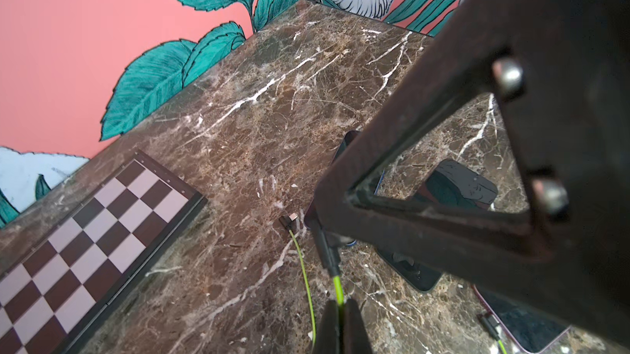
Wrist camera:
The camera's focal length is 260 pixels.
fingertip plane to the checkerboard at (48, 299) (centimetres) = 13
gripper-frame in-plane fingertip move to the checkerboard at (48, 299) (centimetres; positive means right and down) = -32, 16
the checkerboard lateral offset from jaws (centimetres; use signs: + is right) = -32
